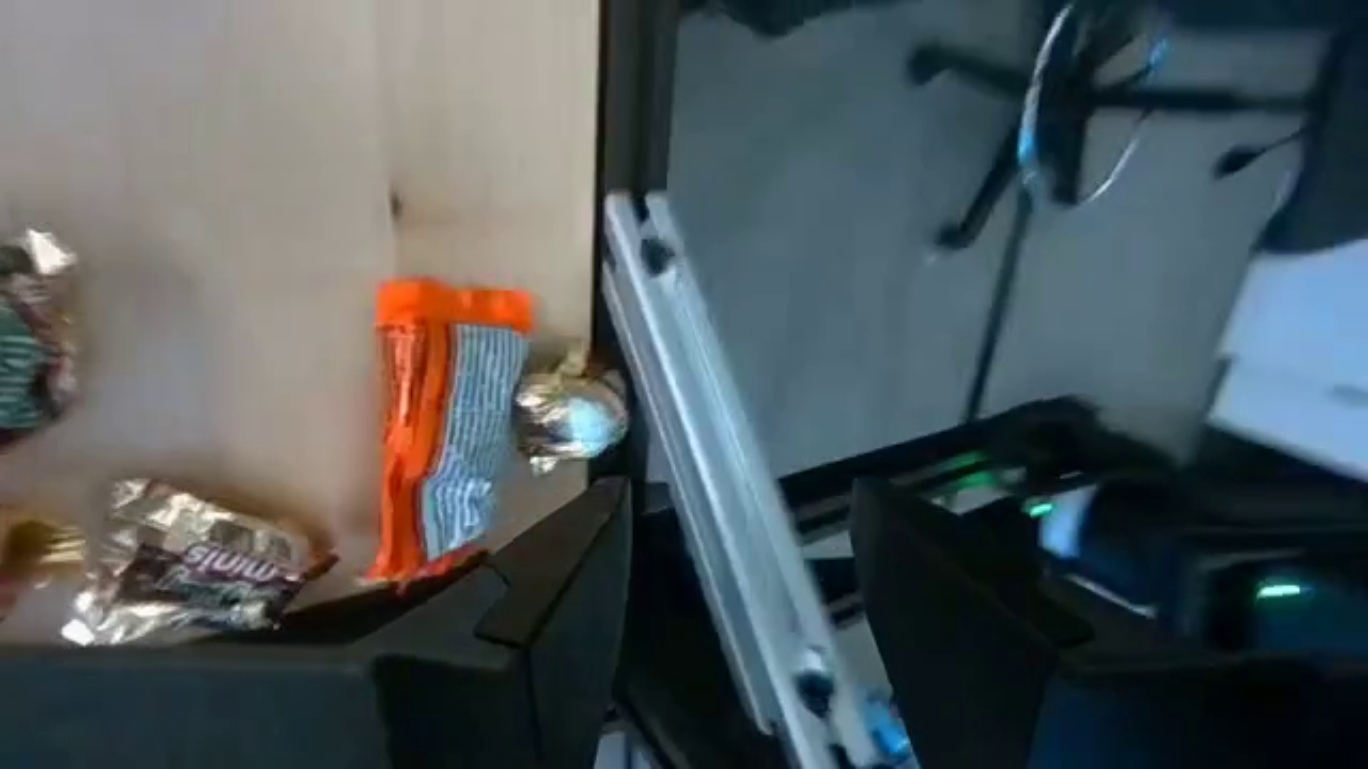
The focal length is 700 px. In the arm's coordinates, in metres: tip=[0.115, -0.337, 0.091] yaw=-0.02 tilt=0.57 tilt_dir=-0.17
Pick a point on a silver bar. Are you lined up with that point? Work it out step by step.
Silver bar: pixel (193, 560)
Where the gripper would land: (528, 333)
Offset right in the image ≈ -0.086 m
Offset up in the image ≈ -0.038 m
Image right, in the arm's axes = (cos(yaw), sin(yaw)) = (cos(-0.02), sin(-0.02)) = (1.000, -0.020)
Image up, in the arm's axes = (-sin(yaw), cos(yaw)) = (0.020, 1.000)
Move = offset right * image right + offset up * image up = -0.086 * (1.000, -0.020) + (-0.038) * (0.020, 1.000) = (-0.087, -0.036) m
Target = tip + move = (0.115, -0.337) + (-0.087, -0.036) = (0.028, -0.373) m
Distance to move = sqrt((-0.087)^2 + (-0.036)^2) = 0.094 m
Lined up (within 0.02 m)? 0.094 >= 0.02, so no
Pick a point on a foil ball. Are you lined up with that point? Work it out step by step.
Foil ball: pixel (569, 411)
Where the gripper would land: (528, 333)
Offset right in the image ≈ 0.007 m
Offset up in the image ≈ -0.023 m
Image right, in the arm's axes = (cos(yaw), sin(yaw)) = (cos(-0.02), sin(-0.02)) = (1.000, -0.020)
Image up, in the arm's axes = (-sin(yaw), cos(yaw)) = (0.020, 1.000)
Move = offset right * image right + offset up * image up = 0.007 * (1.000, -0.020) + (-0.023) * (0.020, 1.000) = (0.007, -0.023) m
Target = tip + move = (0.115, -0.337) + (0.007, -0.023) = (0.122, -0.360) m
Distance to move = sqrt(0.007^2 + (-0.023)^2) = 0.024 m
Lined up (within 0.02 m)? 0.024 >= 0.02, so no
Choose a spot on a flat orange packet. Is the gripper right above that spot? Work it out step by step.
Flat orange packet: pixel (445, 428)
Where the gripper would land: (528, 333)
Offset right in the image ≈ -0.027 m
Offset up in the image ≈ -0.018 m
Image right, in the arm's axes = (cos(yaw), sin(yaw)) = (cos(-0.02), sin(-0.02)) = (1.000, -0.020)
Image up, in the arm's axes = (-sin(yaw), cos(yaw)) = (0.020, 1.000)
Move = offset right * image right + offset up * image up = -0.027 * (1.000, -0.020) + (-0.018) * (0.020, 1.000) = (-0.027, -0.017) m
Target = tip + move = (0.115, -0.337) + (-0.027, -0.017) = (0.088, -0.354) m
Distance to move = sqrt((-0.027)^2 + (-0.017)^2) = 0.032 m
Lined up (within 0.02 m)? 0.032 >= 0.02, so no
